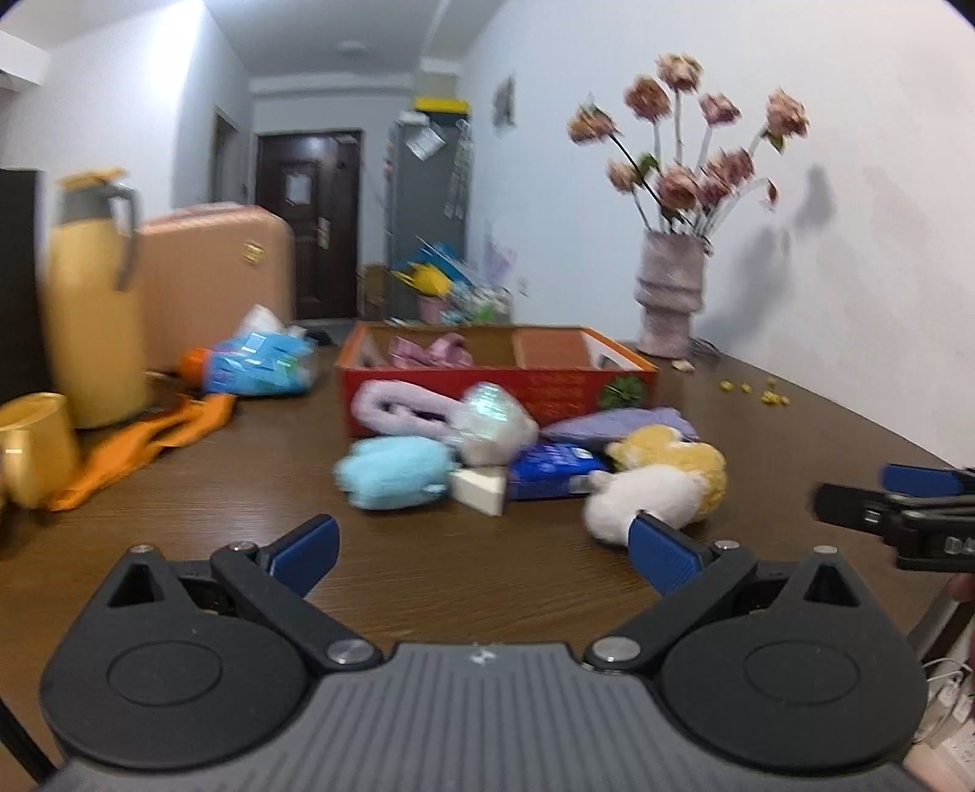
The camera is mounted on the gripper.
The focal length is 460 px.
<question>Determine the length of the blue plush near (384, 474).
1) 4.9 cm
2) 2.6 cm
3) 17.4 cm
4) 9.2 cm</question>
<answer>4)</answer>
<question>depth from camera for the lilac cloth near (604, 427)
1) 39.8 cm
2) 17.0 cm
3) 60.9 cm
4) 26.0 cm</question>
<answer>1)</answer>
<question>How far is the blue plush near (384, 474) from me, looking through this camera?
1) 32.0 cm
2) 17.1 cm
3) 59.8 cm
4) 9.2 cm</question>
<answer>1)</answer>
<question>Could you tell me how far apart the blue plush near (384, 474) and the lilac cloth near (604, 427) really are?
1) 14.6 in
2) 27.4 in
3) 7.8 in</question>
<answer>3)</answer>
